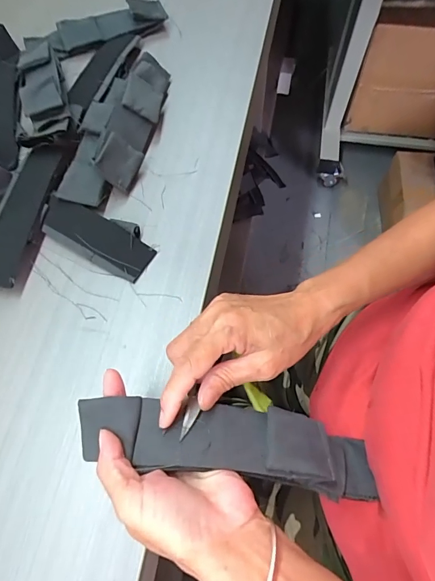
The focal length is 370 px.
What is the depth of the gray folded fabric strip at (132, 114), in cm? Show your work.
Edges: (157, 61), (107, 182)
True size ≈ 15.5 cm
Size in the image = sqrt((157 - 107)^2 + (182 - 61)^2) = 131 px
Distance from the camera = focal length * true size / size in the image = 370 * 15.5 / 131 = 43.8 cm
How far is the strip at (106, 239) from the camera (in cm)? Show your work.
Edges: (47, 208), (148, 265)
True size ≈ 12.3 cm
Size in the image = sqrt((148 - 47)^2 + (265 - 208)^2) = 116 px
Distance from the camera = focal length * true size / size in the image = 370 * 12.3 / 116 = 39.2 cm
